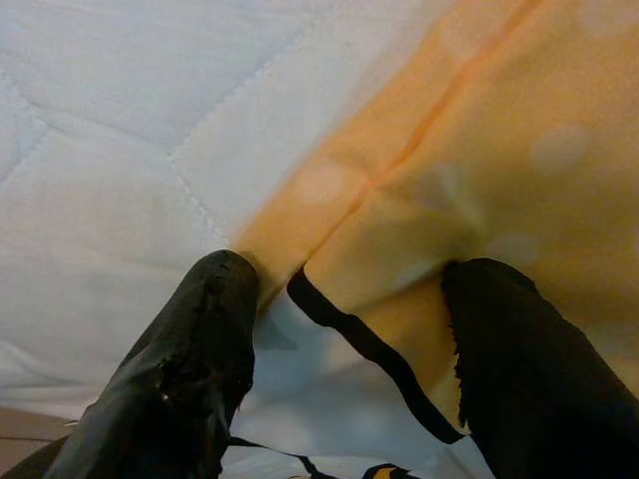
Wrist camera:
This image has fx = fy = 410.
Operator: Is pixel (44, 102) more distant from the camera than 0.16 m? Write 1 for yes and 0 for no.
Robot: 0
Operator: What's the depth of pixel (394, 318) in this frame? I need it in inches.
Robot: about 3.9 in
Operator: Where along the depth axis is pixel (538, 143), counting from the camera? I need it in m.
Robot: about 0.078 m
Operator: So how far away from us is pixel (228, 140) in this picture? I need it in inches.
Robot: about 3.8 in
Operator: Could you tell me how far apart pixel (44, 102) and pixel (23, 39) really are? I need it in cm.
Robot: about 1.4 cm
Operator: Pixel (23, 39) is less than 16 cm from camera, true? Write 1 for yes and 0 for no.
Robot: 1
